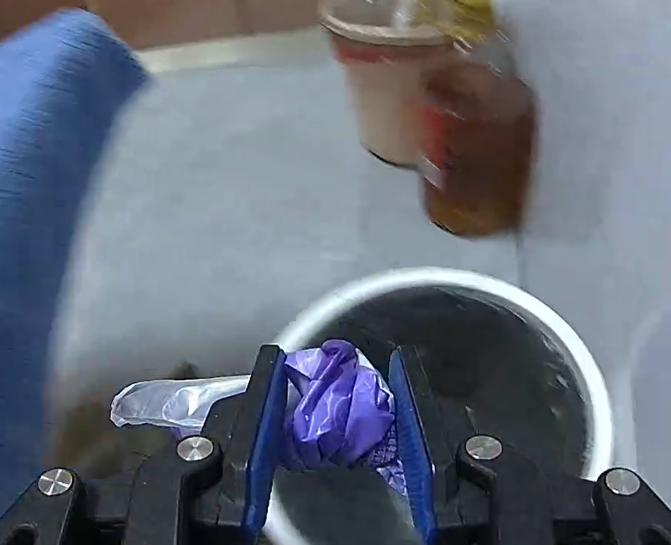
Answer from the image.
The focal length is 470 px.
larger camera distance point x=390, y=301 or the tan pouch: no tan pouch in view
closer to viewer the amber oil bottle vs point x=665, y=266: point x=665, y=266
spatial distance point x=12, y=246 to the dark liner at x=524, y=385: 14.4 in
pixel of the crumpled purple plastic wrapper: x=338, y=417
